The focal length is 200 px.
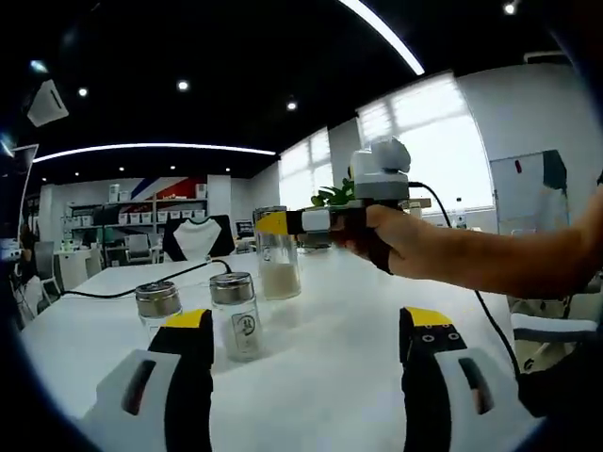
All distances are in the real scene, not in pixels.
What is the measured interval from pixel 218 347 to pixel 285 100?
3464 millimetres

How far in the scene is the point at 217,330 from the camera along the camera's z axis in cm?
22.4

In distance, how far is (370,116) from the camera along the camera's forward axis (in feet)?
8.470

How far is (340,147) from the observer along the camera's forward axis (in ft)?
10.075

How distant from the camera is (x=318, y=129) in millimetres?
3441

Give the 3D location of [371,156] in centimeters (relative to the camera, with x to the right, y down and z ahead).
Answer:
(7.0, -7.5, 20.1)

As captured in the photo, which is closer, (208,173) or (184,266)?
(184,266)

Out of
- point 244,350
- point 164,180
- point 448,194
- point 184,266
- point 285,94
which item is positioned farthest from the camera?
point 164,180

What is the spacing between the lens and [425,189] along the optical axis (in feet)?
6.865

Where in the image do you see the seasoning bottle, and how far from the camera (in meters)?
(276, 252), 0.342 meters

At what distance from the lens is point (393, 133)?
2348mm

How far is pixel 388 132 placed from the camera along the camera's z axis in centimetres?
240.0

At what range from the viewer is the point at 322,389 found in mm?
118

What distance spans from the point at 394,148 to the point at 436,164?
2.371 m

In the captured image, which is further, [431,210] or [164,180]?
[164,180]

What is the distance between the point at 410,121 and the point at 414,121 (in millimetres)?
57

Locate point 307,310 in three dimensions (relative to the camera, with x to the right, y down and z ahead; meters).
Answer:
(0.000, 0.137, 0.296)

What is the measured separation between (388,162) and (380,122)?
2863mm

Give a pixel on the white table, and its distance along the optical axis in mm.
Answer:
[329,376], 135 mm
